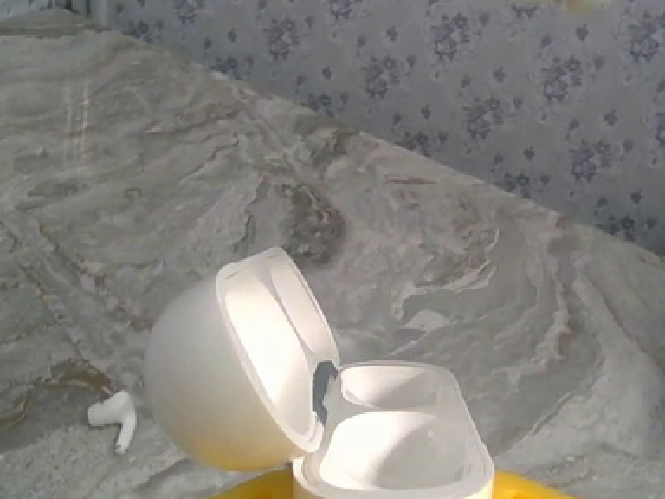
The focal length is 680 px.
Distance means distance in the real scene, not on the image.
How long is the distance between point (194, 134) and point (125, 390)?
287mm

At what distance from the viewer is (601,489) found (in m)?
0.38

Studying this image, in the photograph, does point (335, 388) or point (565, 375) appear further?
point (565, 375)

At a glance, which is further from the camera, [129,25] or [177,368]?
[129,25]

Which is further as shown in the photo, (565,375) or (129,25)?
(129,25)

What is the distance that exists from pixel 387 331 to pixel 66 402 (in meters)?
0.20

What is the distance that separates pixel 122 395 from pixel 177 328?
0.32 metres

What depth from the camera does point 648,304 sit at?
21.45 inches

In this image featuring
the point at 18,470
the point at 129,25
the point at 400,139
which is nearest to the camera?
the point at 18,470

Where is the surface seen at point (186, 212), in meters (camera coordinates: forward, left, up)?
(0.509, 0.107, 0.027)

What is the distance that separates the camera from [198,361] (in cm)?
6.5

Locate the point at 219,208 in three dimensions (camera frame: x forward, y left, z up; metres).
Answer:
(0.520, 0.085, 0.030)

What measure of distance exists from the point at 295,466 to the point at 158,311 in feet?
1.21

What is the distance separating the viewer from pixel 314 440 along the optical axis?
0.07 meters

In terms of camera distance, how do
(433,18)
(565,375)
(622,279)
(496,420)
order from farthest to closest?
1. (433,18)
2. (622,279)
3. (565,375)
4. (496,420)

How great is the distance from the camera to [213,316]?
6.5cm

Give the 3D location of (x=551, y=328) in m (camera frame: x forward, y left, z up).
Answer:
(0.493, -0.162, -0.058)

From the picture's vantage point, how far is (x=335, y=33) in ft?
2.33

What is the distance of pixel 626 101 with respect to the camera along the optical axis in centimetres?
62.8

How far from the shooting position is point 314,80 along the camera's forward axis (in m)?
0.75

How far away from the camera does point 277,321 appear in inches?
3.23

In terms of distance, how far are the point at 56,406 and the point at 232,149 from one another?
0.966 ft

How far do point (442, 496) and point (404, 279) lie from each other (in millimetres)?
438
